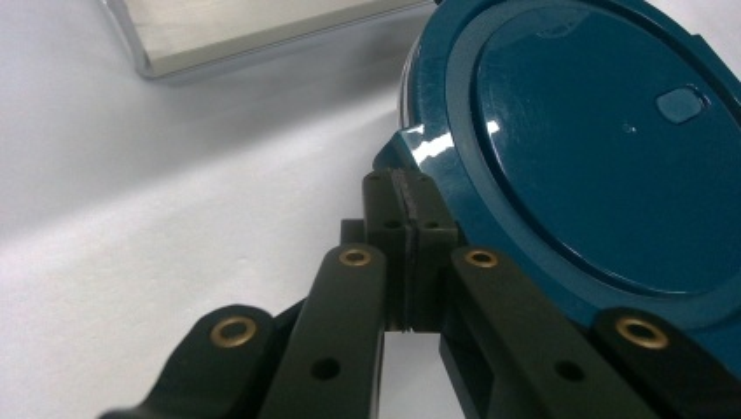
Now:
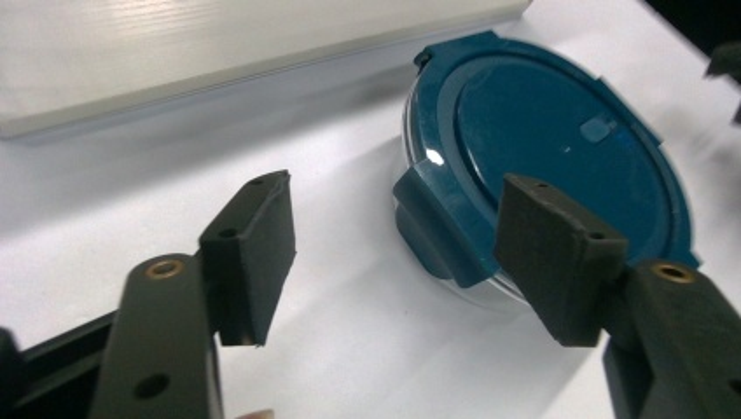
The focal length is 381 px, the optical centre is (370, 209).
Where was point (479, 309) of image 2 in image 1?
hidden
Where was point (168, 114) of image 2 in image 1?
[295, 56]
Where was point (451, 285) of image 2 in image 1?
hidden
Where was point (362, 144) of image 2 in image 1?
hidden
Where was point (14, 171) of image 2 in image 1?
[163, 112]
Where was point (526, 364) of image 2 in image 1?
hidden
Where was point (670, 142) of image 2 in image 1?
out of view
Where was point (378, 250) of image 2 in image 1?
hidden
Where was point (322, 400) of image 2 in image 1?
hidden
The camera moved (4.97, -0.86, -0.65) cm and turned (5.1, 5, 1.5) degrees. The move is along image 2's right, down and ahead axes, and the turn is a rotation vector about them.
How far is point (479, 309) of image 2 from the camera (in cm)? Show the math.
In image 1: hidden, so can't triangulate
Depth by eye ≈ 20.1 cm
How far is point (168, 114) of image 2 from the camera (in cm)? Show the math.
In image 1: (295, 56)
Lens distortion: small
Corrected for the turn = (295, 56) rotated by (-5.1, -5, -1.5) degrees = (259, 94)
Parallax in x = 259 − 168 = 91 px
Pixels from centre = 259 − 370 = -111 px
Depth = (focal length × move right − pixels from centre × move ahead) ÷ parallax = (381 × 4.97 − (-111) × (-0.65)) ÷ 91 = (1893.57 − 72.15) ÷ 91 = 1821.42 ÷ 91 = 20.0 cm
